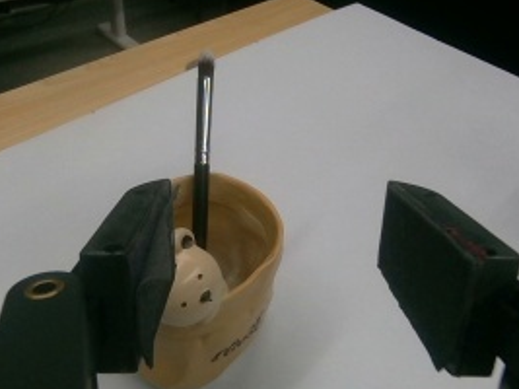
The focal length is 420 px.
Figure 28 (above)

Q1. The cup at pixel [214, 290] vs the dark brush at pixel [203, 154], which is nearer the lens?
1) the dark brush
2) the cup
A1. 2

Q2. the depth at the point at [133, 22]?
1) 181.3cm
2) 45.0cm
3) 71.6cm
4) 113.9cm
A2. 1

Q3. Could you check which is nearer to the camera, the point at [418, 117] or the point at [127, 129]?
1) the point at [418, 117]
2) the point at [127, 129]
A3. 2

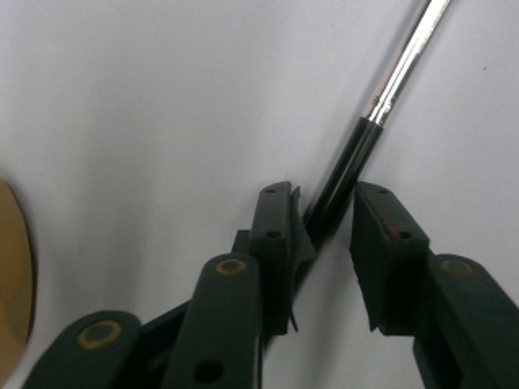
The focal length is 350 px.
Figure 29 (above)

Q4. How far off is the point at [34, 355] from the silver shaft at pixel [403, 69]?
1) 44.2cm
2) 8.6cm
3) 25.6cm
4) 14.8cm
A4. 4

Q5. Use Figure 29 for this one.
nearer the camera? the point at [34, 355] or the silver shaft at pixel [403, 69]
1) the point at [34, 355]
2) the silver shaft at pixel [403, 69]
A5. 2

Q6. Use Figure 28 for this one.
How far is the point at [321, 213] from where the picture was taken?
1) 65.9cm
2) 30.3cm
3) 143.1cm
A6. 2

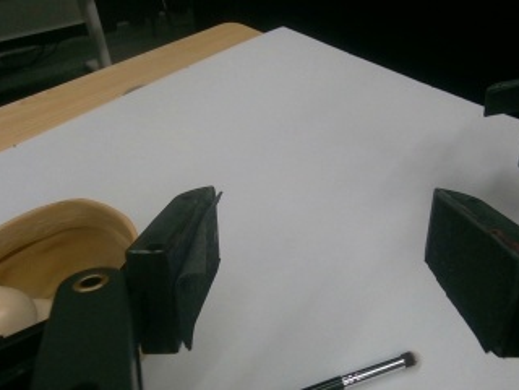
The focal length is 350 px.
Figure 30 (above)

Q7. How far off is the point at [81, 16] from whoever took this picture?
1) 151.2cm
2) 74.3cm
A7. 1

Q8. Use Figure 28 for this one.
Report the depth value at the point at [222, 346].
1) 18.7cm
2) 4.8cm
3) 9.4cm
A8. 1

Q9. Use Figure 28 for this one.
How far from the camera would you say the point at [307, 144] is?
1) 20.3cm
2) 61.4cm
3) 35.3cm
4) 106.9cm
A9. 3

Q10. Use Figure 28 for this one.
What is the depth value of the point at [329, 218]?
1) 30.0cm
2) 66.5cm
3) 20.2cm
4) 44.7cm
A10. 1

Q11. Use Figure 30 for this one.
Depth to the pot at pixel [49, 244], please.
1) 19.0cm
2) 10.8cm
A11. 1

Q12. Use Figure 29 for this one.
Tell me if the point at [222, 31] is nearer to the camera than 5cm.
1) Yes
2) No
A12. 2

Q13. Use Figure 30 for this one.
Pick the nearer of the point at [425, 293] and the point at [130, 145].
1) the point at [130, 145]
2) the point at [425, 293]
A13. 2

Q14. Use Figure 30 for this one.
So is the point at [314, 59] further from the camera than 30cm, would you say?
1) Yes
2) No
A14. 1

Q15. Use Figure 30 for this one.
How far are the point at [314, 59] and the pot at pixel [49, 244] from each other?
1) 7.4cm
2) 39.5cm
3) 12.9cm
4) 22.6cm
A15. 2

